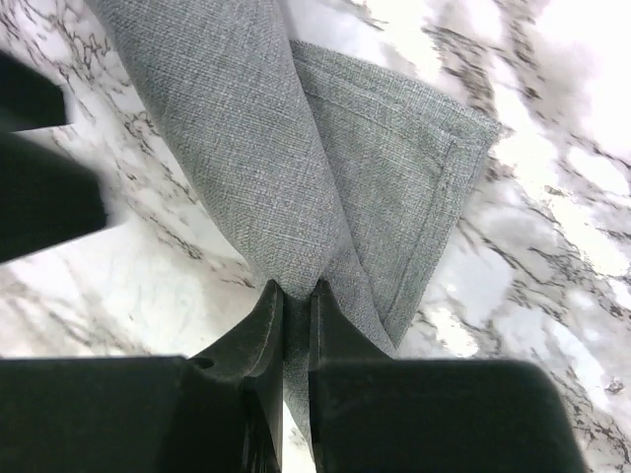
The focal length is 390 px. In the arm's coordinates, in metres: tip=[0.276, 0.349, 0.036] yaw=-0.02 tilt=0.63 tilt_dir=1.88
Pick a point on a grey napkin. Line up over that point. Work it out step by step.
Grey napkin: pixel (356, 160)
Spot straight below the gripper: (315, 270)
Offset right in the picture ≈ 0.017 m
Offset up in the picture ≈ 0.047 m
Picture right, in the arm's axes = (cos(yaw), sin(yaw)) = (cos(-0.02), sin(-0.02)) = (1.000, -0.020)
Picture up, in the arm's axes = (-sin(yaw), cos(yaw)) = (0.020, 1.000)
Move = offset right · picture right + offset up · picture up = 0.017 · (1.000, -0.020) + 0.047 · (0.020, 1.000) = (0.018, 0.047) m
Target = tip + move = (0.276, 0.349) + (0.018, 0.047) = (0.294, 0.396) m
Length of the move = √(0.018² + 0.047²) = 0.050 m
Lined up to begin with (within 0.02 m)? 0.050 ≥ 0.02, so no
